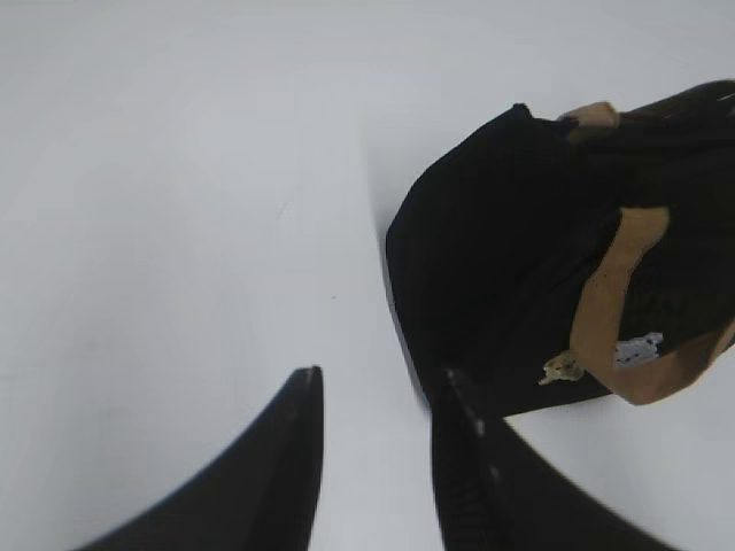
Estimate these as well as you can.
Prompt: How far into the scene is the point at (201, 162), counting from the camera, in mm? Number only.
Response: 437

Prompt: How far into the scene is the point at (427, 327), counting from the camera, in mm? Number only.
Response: 343

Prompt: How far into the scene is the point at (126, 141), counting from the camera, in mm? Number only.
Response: 438

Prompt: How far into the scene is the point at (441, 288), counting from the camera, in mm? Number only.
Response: 323

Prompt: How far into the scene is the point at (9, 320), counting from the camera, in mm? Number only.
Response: 363

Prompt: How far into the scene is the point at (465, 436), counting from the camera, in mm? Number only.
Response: 89

